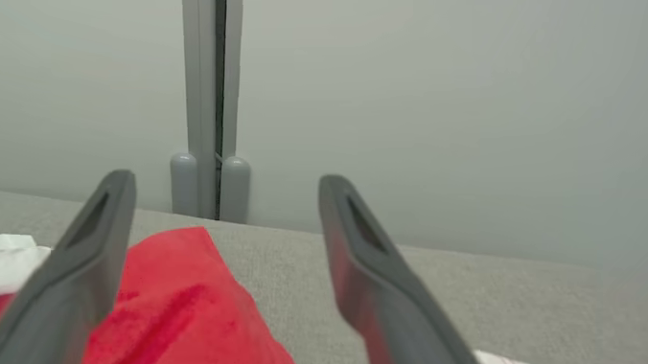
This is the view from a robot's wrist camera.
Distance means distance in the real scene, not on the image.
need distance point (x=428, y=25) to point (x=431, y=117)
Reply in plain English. As the crow flies, point (x=428, y=25) to point (x=431, y=117) is 10.7 cm.
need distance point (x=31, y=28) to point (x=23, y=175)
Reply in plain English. As the crow flies, point (x=31, y=28) to point (x=23, y=175) is 23.9 cm.
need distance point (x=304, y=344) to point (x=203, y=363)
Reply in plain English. As the crow flies, point (x=304, y=344) to point (x=203, y=363) is 6.9 cm.
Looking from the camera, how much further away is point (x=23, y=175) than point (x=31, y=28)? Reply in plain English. The camera's distance to point (x=23, y=175) is greater than its distance to point (x=31, y=28) by 13.1 cm.
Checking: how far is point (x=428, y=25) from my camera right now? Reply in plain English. Point (x=428, y=25) is at a depth of 50.2 cm.
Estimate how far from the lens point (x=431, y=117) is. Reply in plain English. From the lens, point (x=431, y=117) is about 56.3 cm away.
